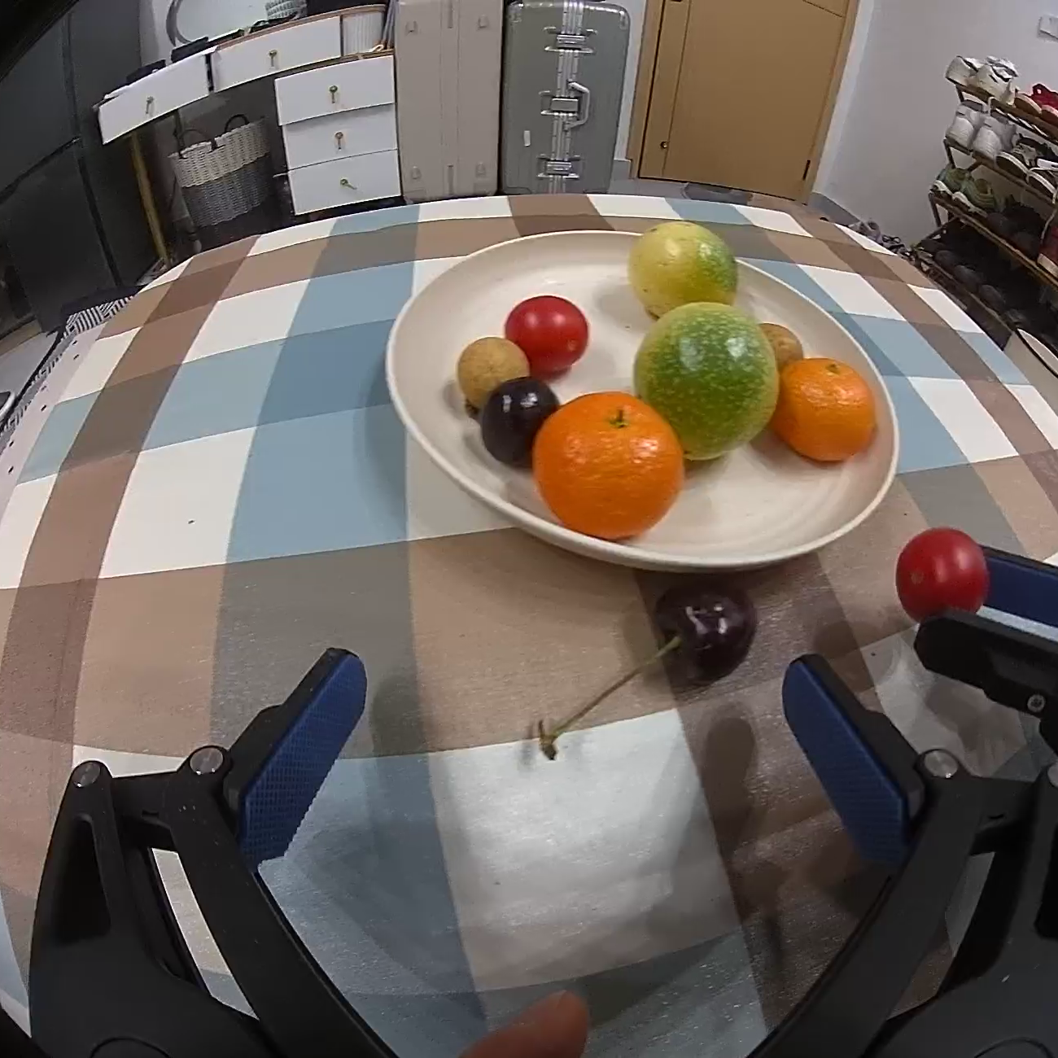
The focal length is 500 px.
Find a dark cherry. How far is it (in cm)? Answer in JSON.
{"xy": [516, 409], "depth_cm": 15.1}
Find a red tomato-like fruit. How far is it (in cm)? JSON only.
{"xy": [942, 570], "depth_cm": 10.3}
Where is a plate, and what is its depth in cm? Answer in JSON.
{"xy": [760, 504], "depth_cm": 16.5}
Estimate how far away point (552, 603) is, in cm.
14.3
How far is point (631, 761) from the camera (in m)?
0.12
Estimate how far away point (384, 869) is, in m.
0.09
